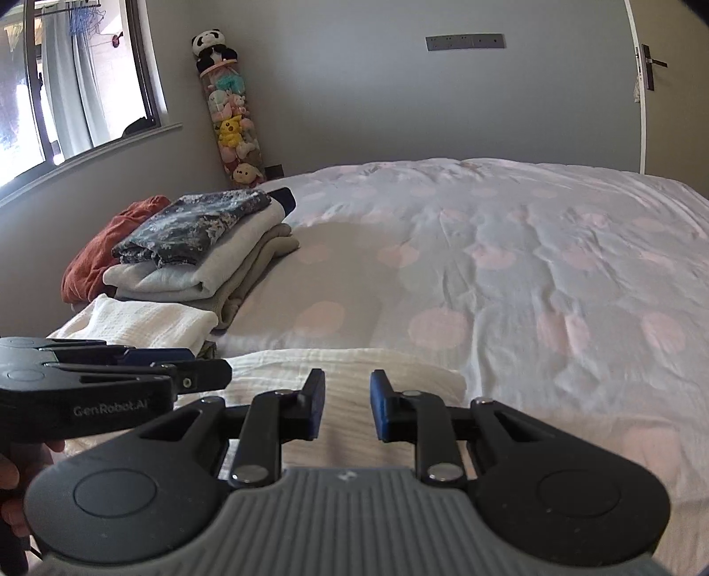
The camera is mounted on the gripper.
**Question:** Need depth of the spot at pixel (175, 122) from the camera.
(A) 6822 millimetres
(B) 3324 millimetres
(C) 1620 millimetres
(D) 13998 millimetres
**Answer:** (C)

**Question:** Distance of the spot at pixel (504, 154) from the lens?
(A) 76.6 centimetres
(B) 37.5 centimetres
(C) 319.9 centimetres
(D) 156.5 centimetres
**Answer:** (D)

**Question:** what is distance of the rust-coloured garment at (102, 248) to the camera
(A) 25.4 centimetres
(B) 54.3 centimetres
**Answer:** (B)

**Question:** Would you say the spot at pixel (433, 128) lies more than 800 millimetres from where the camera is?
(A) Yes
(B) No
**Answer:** (A)

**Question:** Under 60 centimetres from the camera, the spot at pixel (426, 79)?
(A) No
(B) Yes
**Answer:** (A)

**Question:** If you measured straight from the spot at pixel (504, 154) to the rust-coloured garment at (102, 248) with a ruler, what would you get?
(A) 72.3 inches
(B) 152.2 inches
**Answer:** (A)

